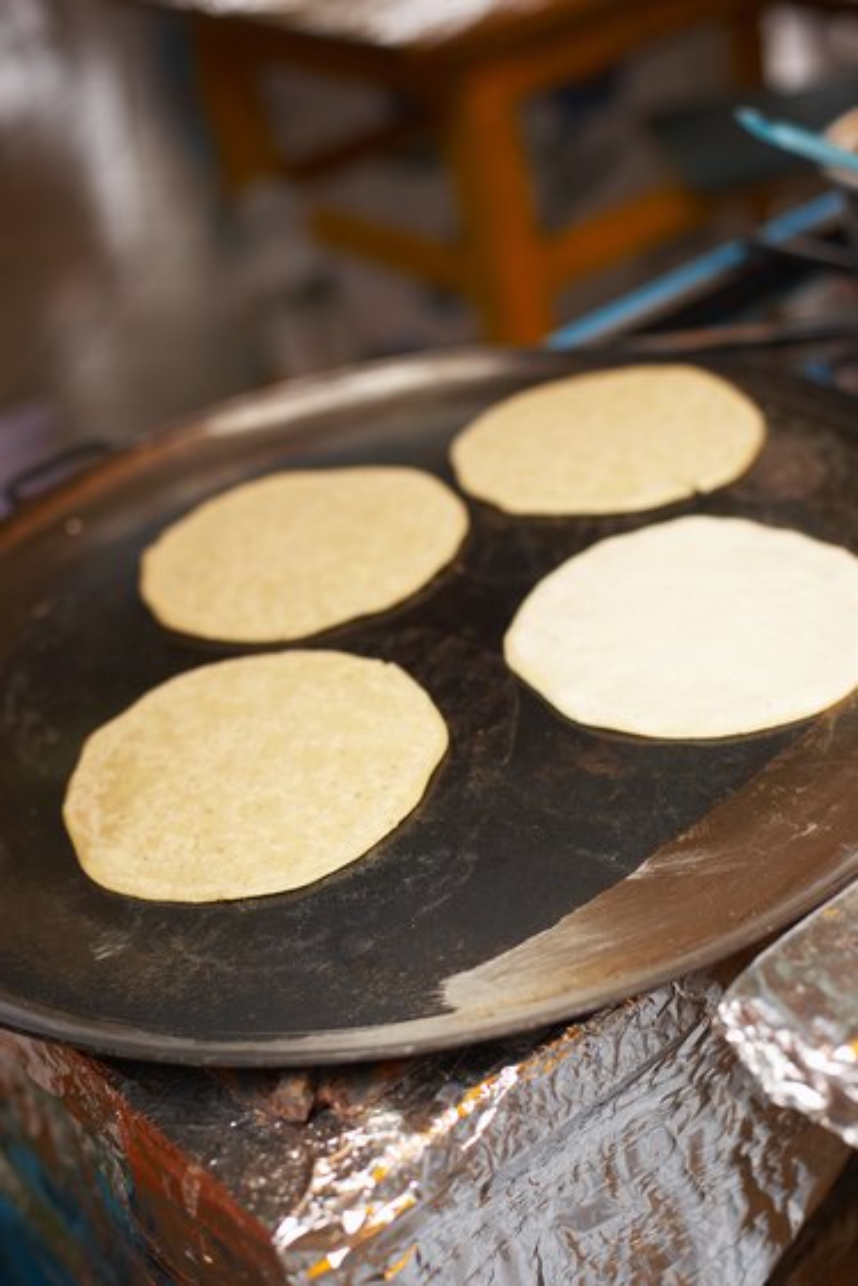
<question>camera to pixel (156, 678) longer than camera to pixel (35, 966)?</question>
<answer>yes</answer>
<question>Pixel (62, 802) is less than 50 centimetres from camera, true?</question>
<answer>no</answer>
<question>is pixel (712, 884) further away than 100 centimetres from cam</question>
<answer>no</answer>
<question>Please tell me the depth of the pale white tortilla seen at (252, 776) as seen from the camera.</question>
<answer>about 82.0 centimetres</answer>
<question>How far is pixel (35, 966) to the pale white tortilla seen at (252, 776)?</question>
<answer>about 11.7 centimetres</answer>
